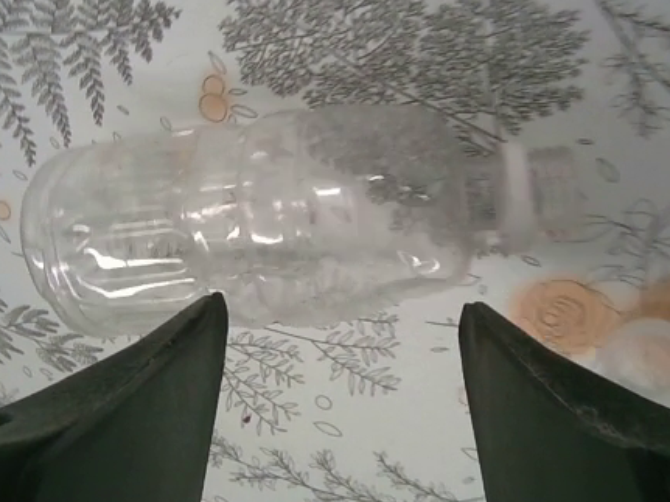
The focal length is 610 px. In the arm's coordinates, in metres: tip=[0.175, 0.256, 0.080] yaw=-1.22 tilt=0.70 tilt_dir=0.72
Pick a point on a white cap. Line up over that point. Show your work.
White cap: pixel (649, 356)
Spot straight below the gripper: (398, 250)
Gap right in the picture ≈ 0.083 m
Gap up in the picture ≈ -0.032 m
Picture right, in the arm's axes = (cos(yaw), sin(yaw)) = (cos(-1.22), sin(-1.22)) = (0.344, -0.939)
Picture up, in the arm's axes = (-sin(yaw), cos(yaw)) = (0.939, 0.344)
Move = gap right * picture right + gap up * picture up = 0.083 * (0.344, -0.939) + (-0.032) * (0.939, 0.344) = (-0.001, -0.089) m
New position = tip + move = (0.175, 0.256) + (-0.001, -0.089) = (0.174, 0.167) m
Length of the move = sqrt((-0.001)^2 + (-0.089)^2) = 0.089 m
Lined up before the move (within 0.02 m)? 0.089 >= 0.02, so no
